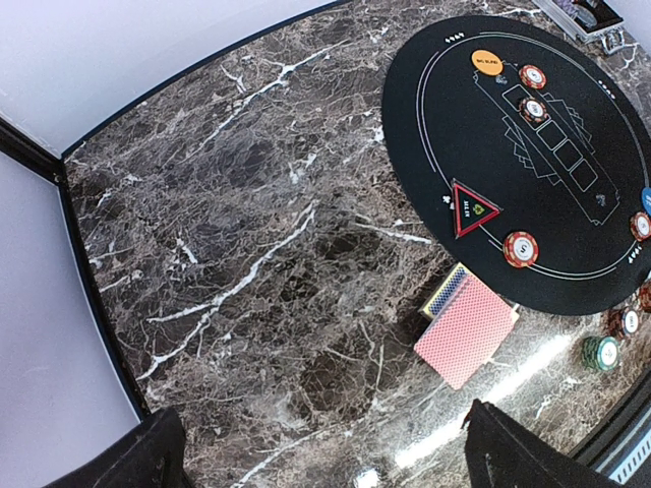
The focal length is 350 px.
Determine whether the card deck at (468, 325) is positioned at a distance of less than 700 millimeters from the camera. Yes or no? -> Yes
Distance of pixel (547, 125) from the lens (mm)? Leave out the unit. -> 393
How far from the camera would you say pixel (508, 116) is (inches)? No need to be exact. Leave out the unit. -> 16
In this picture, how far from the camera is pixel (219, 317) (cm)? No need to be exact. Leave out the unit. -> 36
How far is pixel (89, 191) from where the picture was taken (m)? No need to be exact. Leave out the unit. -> 0.41
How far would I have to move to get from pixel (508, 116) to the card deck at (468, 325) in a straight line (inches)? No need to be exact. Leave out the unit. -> 11
